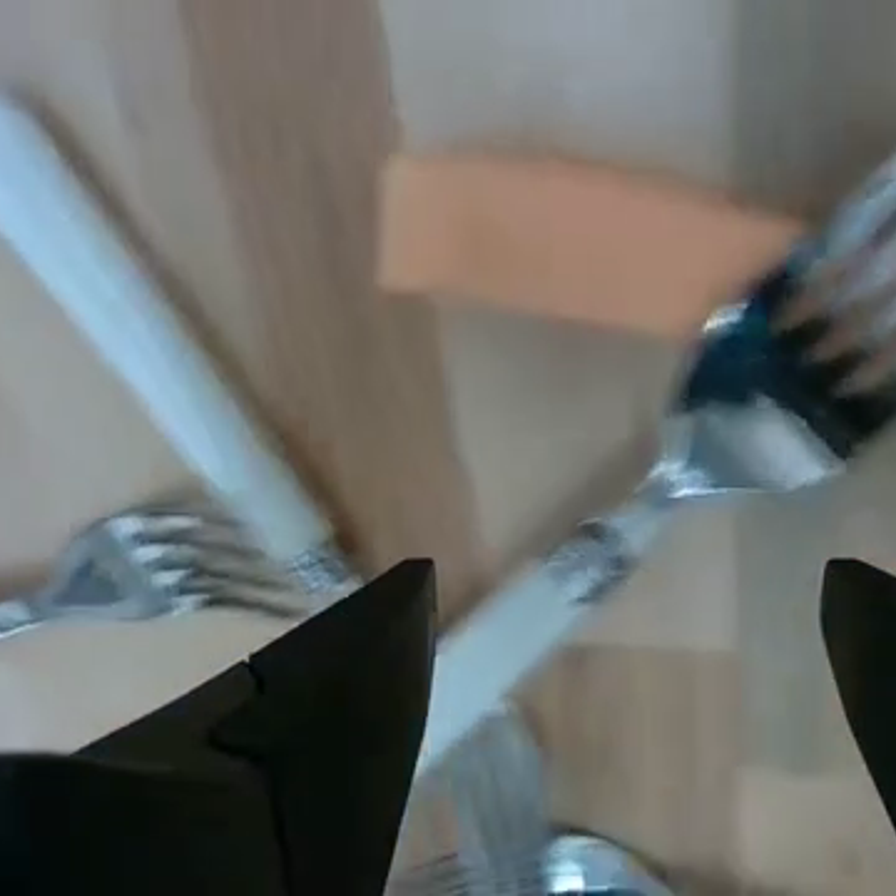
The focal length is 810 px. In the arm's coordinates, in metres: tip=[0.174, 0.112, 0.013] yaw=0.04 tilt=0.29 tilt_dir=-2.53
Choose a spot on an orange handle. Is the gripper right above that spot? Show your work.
Orange handle: pixel (573, 250)
Spot straight below the gripper: (655, 502)
Error right in the image ≈ -0.012 m
Error up in the image ≈ 0.042 m
Image right, in the arm's axes = (cos(yaw), sin(yaw)) = (cos(0.04), sin(0.04)) = (0.999, 0.040)
Image up, in the arm's axes = (-sin(yaw), cos(yaw)) = (-0.040, 0.999)
Move = error right × image right + error up × image up = -0.012 × (0.999, 0.040) + 0.042 × (-0.040, 0.999) = (-0.014, 0.041) m
New position = tip + move = (0.174, 0.112) + (-0.014, 0.041) = (0.160, 0.153) m
Distance to move = √((-0.014)² + 0.041²) = 0.043 m
Lined up (within 0.02 m)? 0.043 ≥ 0.02, so no
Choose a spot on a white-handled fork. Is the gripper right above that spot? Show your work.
White-handled fork: pixel (747, 436)
Spot straight below the gripper: (655, 502)
Error right in the image ≈ 0.013 m
Error up in the image ≈ 0.020 m
Image right, in the arm's axes = (cos(yaw), sin(yaw)) = (cos(0.04), sin(0.04)) = (0.999, 0.040)
Image up, in the arm's axes = (-sin(yaw), cos(yaw)) = (-0.040, 0.999)
Move = error right × image right + error up × image up = 0.013 × (0.999, 0.040) + 0.020 × (-0.040, 0.999) = (0.012, 0.021) m
New position = tip + move = (0.174, 0.112) + (0.012, 0.021) = (0.186, 0.133) m
Distance to move = √(0.012² + 0.021²) = 0.024 m
Lined up (within 0.02 m)? 0.024 ≥ 0.02, so no
